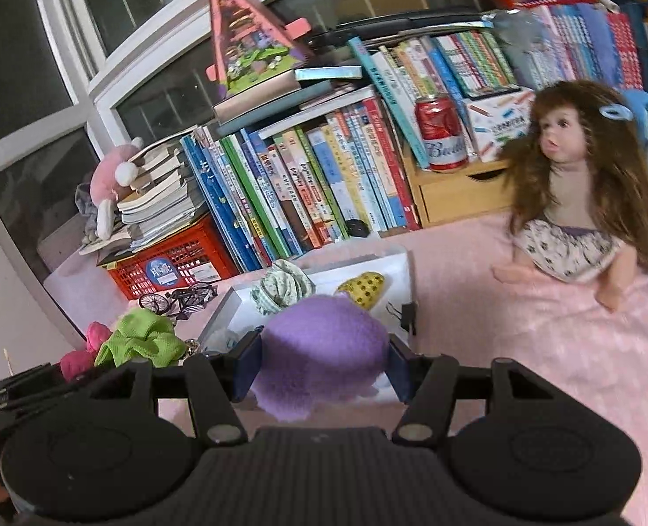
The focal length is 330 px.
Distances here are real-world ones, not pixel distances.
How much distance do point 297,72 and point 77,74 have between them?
73.8cm

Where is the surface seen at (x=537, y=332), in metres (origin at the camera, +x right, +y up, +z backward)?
(0.218, -0.071, -0.277)

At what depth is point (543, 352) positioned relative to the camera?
257 millimetres

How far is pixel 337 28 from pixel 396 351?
21.50 inches

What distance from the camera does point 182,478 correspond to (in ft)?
0.142

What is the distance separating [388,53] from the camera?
437 mm

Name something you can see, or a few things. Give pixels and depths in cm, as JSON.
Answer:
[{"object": "yellow spotted cloth", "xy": [364, 288], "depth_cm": 38.8}, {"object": "pink-covered desk", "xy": [544, 354], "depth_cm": 25.5}, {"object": "shallow white rectangular tray", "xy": [406, 270], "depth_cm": 41.5}]

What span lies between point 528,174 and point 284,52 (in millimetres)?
440

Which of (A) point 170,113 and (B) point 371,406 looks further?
(A) point 170,113

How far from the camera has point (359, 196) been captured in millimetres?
569

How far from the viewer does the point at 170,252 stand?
2.096ft

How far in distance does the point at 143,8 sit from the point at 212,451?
1056mm

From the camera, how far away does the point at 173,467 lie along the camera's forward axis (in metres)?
0.045

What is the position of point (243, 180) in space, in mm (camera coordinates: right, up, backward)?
(-144, 148, -564)

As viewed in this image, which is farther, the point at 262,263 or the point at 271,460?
the point at 262,263

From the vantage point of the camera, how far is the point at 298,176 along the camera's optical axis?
1.834 ft

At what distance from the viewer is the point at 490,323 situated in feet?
1.037

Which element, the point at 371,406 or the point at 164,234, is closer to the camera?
the point at 371,406
